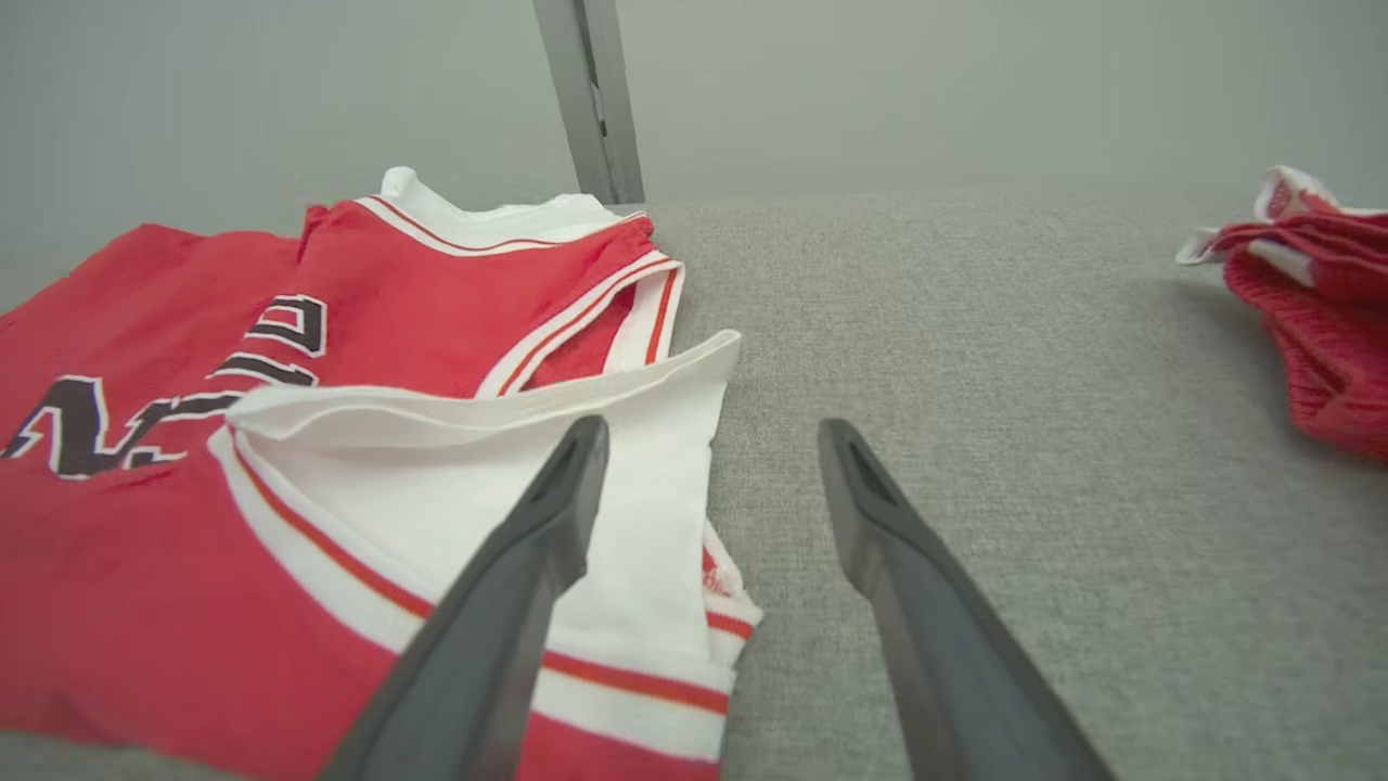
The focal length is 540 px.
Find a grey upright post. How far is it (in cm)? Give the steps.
Position in the image: (583, 99)
Edges: (559, 106), (628, 95)
Span in the image = √((628 - 559)² + (106 - 95)²) = 70 px
True span ≈ 7.8 cm
Distance from the camera = focal length · true span / span in the image = 540 · 7.8 / 70 = 60.2 cm
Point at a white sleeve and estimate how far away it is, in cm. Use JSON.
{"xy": [488, 477], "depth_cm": 14.9}
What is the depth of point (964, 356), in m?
0.191
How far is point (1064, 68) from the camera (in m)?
0.503
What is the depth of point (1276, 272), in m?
0.169
